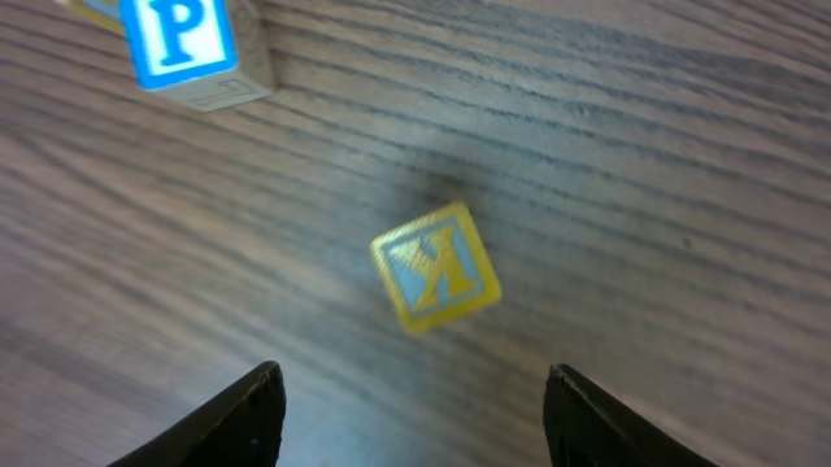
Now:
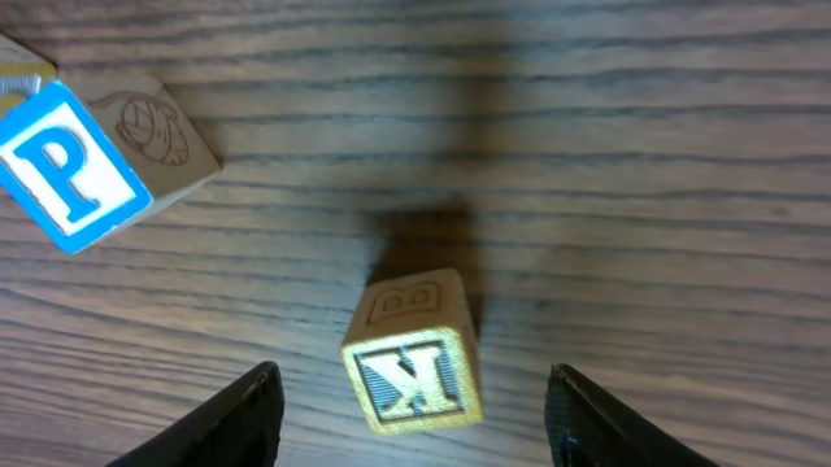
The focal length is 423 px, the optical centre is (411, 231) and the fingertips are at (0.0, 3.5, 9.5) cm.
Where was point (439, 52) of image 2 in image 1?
[468, 55]
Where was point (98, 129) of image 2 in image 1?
[221, 5]
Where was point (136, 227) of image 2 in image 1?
[183, 120]
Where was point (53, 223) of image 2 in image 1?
[147, 63]
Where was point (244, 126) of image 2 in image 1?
[308, 65]
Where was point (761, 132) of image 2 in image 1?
[678, 176]
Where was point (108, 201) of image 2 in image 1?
[200, 58]
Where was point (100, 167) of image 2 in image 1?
[208, 32]
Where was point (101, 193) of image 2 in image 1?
[198, 51]
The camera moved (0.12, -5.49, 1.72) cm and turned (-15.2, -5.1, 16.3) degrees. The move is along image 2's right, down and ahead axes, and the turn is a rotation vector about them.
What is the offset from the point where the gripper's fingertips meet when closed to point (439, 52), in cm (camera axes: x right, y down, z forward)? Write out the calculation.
Match in image 1: (468, 55)
Lens distortion: small
Corrected for the turn = (468, 55) rotated by (15.2, 5.1, -16.3) degrees = (440, -116)
Shift in y = -116 - 52 = -168 px
Pixels from centre = -116 - 231 = -347 px
Depth = (focal length * move down - pixels from centre * move ahead) / shift = (423 * (-5.49) - (-347) * 1.72) / (-168) = (-2322.27 - (-596.84)) / (-168) = -1725.43 / (-168) = 10.3 cm
Right of the camera = (x - centre x) * depth / focal length = (439 - 411) * 10.3 / 423 = 0.7 cm
Down from the camera = (y - centre y) * depth / focal length = (52 - 231) * 10.3 / 423 = -4.4 cm
Offset = (right, down, depth) - fingertips = (0.7, -4.4, 10.3) - (0.0, 3.5, 9.5) = (0.7, -7.9, 0.8) cm
Between the fingers? no
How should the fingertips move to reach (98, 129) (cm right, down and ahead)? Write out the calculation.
Match in image 1: (221, 5)
Lens distortion: small
Corrected for the turn = (221, 5) rotated by (15.2, 5.1, -16.3) degrees = (156, -78)
Shift in y = -78 - 129 = -207 px
Pixels from centre = -78 - 231 = -309 px
Depth = (focal length * move down - pixels from centre * move ahead) / shift = (423 * (-5.49) - (-309) * 1.72) / (-207) = (-2322.27 - (-531.48)) / (-207) = -1790.79 / (-207) = 8.7 cm
Right of the camera = (x - centre x) * depth / focal length = (98 - 411) * 8.7 / 423 = -6.4 cm
Down from the camera = (y - centre y) * depth / focal length = (129 - 231) * 8.7 / 423 = -2.1 cm
Offset = (right, down, depth) - fingertips = (-6.4, -2.1, 8.7) - (0.0, 3.5, 9.5) = (-6.4, -5.6, -0.8) cm
Between the fingers? no
